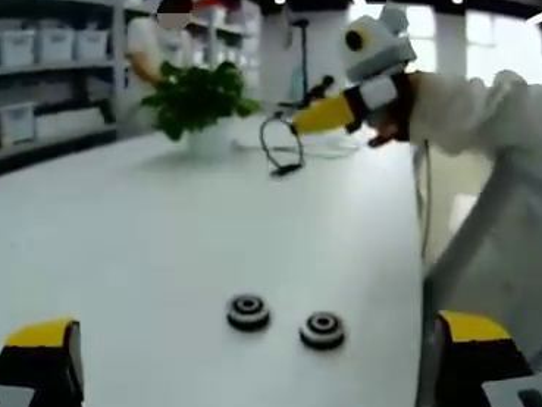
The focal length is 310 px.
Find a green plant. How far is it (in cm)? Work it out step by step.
Position in the image: (194, 96)
Opposite edges: (152, 108), (242, 76)
Apparent size = sqrt((242 - 152)^2 + (108 - 76)^2) = 96 px
True size: about 28.2 cm
Depth = focal length * true size / apparent size = 310 * 28.2 / 96 = 91.1 cm
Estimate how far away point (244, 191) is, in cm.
66.2
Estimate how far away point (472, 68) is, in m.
4.009
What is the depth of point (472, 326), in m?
0.078
